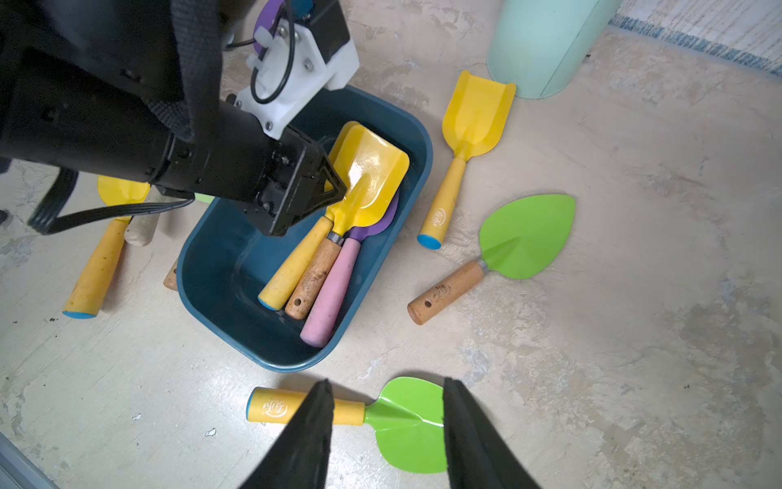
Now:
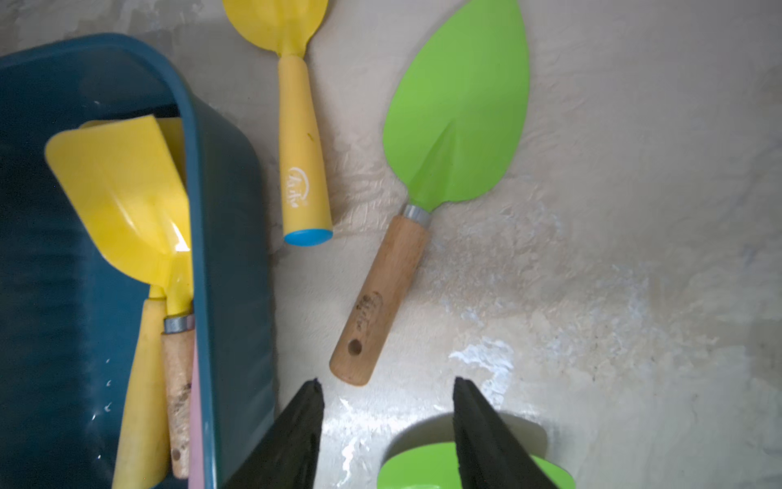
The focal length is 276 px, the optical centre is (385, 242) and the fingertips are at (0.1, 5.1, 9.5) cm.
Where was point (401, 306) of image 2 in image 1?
[450, 304]
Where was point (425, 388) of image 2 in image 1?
[436, 354]
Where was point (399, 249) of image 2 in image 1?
[468, 275]
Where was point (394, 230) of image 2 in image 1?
[469, 266]
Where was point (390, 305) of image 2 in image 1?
[452, 297]
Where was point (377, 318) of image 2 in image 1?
[444, 298]
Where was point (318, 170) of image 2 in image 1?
[449, 216]
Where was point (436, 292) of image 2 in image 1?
[468, 311]
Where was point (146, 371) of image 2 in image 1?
[307, 252]
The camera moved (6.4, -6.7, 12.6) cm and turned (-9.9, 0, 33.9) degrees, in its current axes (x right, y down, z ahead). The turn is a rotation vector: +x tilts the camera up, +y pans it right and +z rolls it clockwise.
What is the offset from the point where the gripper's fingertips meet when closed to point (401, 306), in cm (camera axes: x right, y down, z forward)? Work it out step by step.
Same point in image 1: (450, 304)
Lens distortion: small
With the camera's turn undone = (450, 304) rotated by (9.9, 0, -33.9) degrees = (459, 212)
Parallax in y = 212 - 306 = -94 px
Pixels from centre = 212 - 242 = -30 px
Depth = (focal length · move down - pixels from centre · move ahead) / parallax = (276 · (-6.7) - (-30) · 12.6) / (-94) = (-1849.2 - (-378)) / (-94) = -1471.2 / (-94) = 15.7 cm
Right of the camera ≈ 0.9 cm
Down from the camera ≈ 3.4 cm
From the fingertips = (right, down, depth) - fingertips = (0.9, 3.4, 15.7) - (0.1, 5.1, 9.5) = (0.8, -1.7, 6.2) cm
Would closing now pinch that exact spot? no
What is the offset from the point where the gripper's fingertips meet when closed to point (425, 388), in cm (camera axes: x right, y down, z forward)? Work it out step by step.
Same point in image 1: (436, 354)
Lens distortion: small
With the camera's turn undone = (436, 354) rotated by (9.9, 0, -33.9) degrees = (472, 260)
Parallax in y = 260 - 388 = -128 px
Pixels from centre = 260 - 242 = 18 px
Depth = (focal length · move down - pixels from centre · move ahead) / parallax = (276 · (-6.7) - 18 · 12.6) / (-128) = (-1849.2 - 226.8) / (-128) = -2076 / (-128) = 16.2 cm
Right of the camera ≈ 2.3 cm
Down from the camera ≈ 8.0 cm
From the fingertips = (right, down, depth) - fingertips = (2.3, 8.0, 16.2) - (0.1, 5.1, 9.5) = (2.2, 2.9, 6.7) cm
Would closing now pinch that exact spot? no
